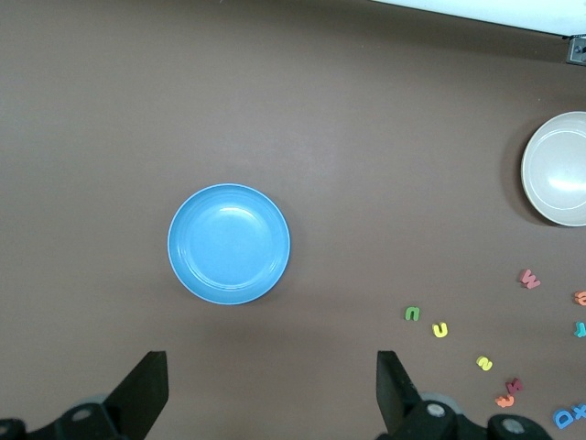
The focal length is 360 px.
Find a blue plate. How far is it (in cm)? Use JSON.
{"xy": [228, 244], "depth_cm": 59.6}
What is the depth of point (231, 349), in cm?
61.0
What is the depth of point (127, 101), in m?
0.58
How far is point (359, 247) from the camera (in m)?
0.61
